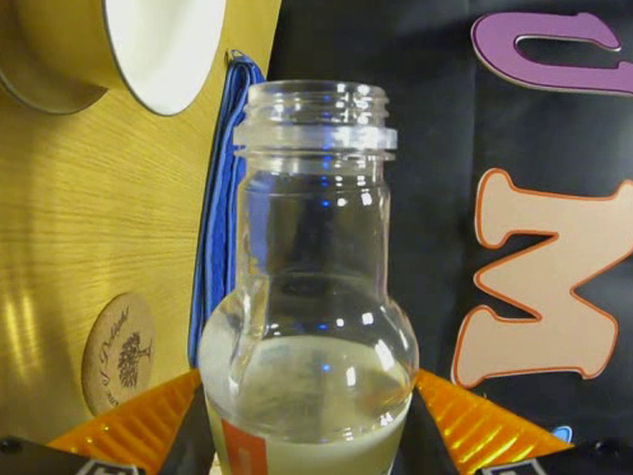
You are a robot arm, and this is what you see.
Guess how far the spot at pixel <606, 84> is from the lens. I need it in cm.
Roughly 51.6cm.
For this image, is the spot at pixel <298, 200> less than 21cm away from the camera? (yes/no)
Yes.
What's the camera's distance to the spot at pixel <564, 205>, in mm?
Roughly 548mm.
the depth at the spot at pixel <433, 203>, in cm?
Roughly 56.5cm.
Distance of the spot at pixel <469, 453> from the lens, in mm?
Roughly 87mm.
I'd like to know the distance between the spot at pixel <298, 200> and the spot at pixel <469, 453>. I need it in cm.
Roughly 8.6cm.
